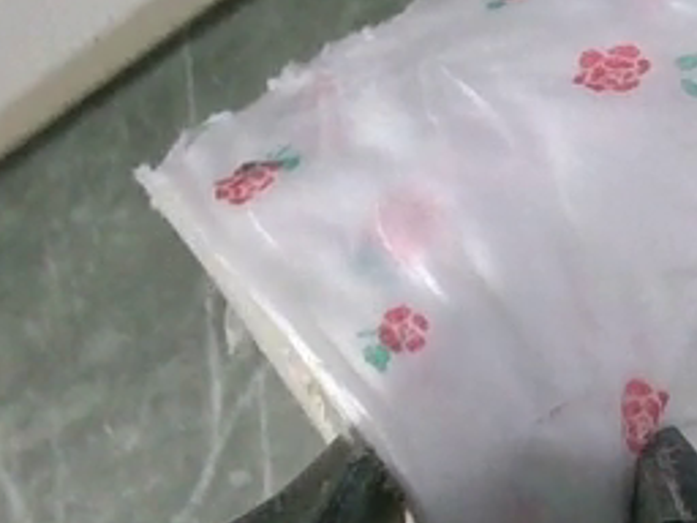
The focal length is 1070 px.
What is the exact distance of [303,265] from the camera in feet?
0.453

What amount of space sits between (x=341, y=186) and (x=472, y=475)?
0.133 feet

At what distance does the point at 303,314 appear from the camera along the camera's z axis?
0.446ft

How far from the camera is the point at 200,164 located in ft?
0.506

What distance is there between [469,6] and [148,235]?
23.9cm

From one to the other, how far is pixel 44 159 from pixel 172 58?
0.070 meters

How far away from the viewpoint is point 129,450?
383 millimetres

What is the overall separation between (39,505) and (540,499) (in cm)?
30.9

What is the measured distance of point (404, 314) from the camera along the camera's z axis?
13.3 centimetres

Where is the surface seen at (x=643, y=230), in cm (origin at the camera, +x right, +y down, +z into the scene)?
(3.9, -0.4, 13.7)

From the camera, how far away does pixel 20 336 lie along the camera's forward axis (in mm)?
422

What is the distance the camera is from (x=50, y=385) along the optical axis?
0.411 m

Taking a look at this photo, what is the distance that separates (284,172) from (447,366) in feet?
0.113

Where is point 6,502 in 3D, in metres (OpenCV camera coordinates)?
(-0.123, 0.089, 0.421)

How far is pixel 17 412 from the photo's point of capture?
421 millimetres

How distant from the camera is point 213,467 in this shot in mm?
358

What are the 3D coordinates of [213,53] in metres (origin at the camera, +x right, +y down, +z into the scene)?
(-0.042, -0.068, 0.371)
